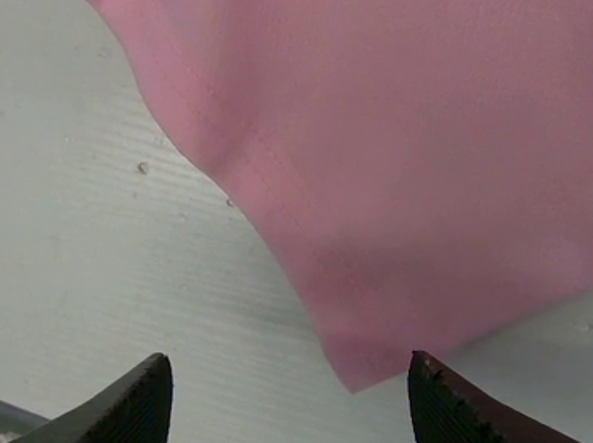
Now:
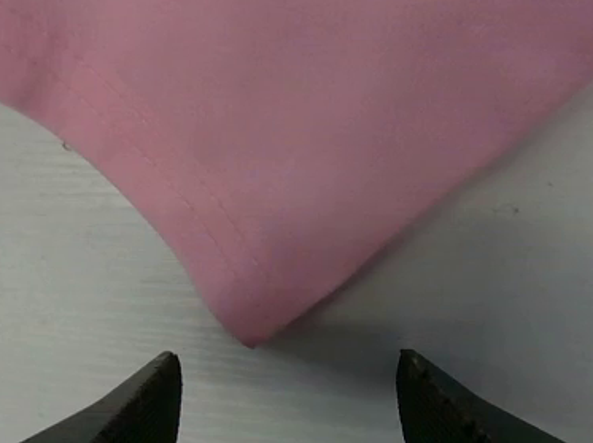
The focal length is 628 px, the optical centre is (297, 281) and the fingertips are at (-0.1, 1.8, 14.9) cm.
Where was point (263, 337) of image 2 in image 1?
[368, 385]
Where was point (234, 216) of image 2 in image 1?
[360, 284]
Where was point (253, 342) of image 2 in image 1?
[357, 388]
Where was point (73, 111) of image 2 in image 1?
[247, 181]
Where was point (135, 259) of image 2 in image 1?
[265, 300]
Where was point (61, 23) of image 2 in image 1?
[256, 115]
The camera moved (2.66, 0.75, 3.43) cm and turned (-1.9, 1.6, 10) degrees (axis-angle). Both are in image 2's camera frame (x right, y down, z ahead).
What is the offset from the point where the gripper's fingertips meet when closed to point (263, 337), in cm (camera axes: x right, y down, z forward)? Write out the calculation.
Same point in image 1: (368, 385)
Lens distortion: small
With the camera's turn undone = (368, 385) rotated by (1.9, -1.6, -10) degrees = (365, 351)
Shift in x = 365 - 263 = 102 px
Pixels from centre = 365 - 297 = 68 px
Depth = (focal length * move right - pixels from centre * move ahead) / shift = (628 * 2.66 - 68 * 3.43) / 102 = (1670.48 - 233.24) / 102 = 1437.24 / 102 = 14.1 cm
Right of the camera = (x - centre x) * depth / focal length = (263 - 297) * 14.1 / 628 = -0.8 cm
Down from the camera = (y - centre y) * depth / focal length = (337 - 281) * 14.1 / 628 = 1.3 cm
Offset = (right, down, depth) - fingertips = (-0.8, 1.3, 14.1) - (-0.1, 1.8, 14.9) = (-0.7, -0.5, -0.8) cm
Between the fingers? yes
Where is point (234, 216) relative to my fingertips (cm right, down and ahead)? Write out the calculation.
Same point in image 1: (360, 284)
Lens distortion: small
With the camera's turn undone = (360, 284) rotated by (1.9, -1.6, -10) degrees = (340, 254)
Shift in x = 340 - 234 = 106 px
Pixels from centre = 340 - 297 = 43 px
Depth = (focal length * move right - pixels from centre * move ahead) / shift = (628 * 2.66 - 43 * 3.43) / 106 = (1670.48 - 147.49) / 106 = 1522.99 / 106 = 14.4 cm
Right of the camera = (x - centre x) * depth / focal length = (234 - 297) * 14.4 / 628 = -1.4 cm
Down from the camera = (y - centre y) * depth / focal length = (216 - 281) * 14.4 / 628 = -1.5 cm
Offset = (right, down, depth) - fingertips = (-1.4, -1.5, 14.4) - (-0.1, 1.8, 14.9) = (-1.3, -3.3, -0.5) cm
Between the fingers? no
